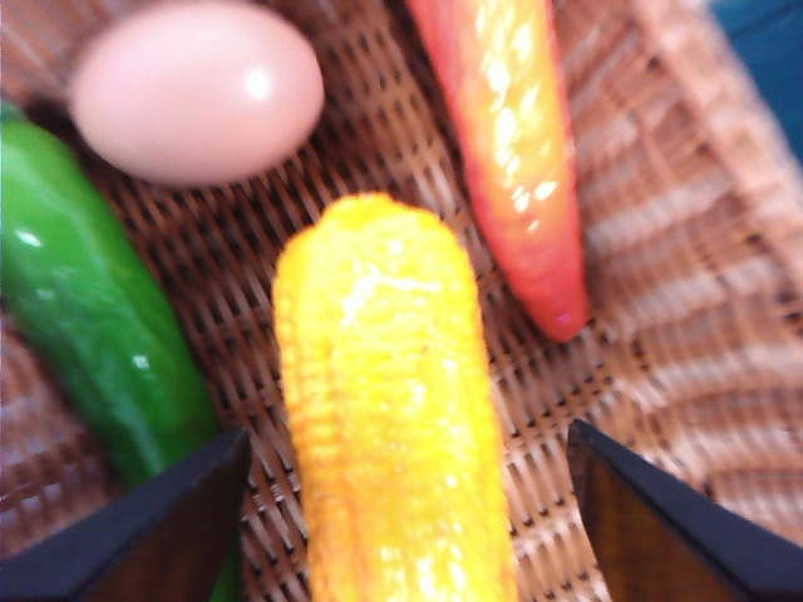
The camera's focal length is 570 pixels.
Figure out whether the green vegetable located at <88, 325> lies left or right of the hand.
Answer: left
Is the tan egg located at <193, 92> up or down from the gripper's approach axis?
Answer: up
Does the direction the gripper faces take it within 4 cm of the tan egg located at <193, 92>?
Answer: No
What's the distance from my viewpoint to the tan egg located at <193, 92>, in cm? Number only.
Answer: 13.6
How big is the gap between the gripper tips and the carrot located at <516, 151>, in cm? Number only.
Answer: 7.4
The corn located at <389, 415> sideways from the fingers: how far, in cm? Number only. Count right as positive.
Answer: -0.5
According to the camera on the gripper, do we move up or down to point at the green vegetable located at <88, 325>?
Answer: up
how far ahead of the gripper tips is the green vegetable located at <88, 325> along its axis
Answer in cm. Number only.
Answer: 2.0
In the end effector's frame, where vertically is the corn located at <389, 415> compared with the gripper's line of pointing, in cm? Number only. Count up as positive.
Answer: 0.8
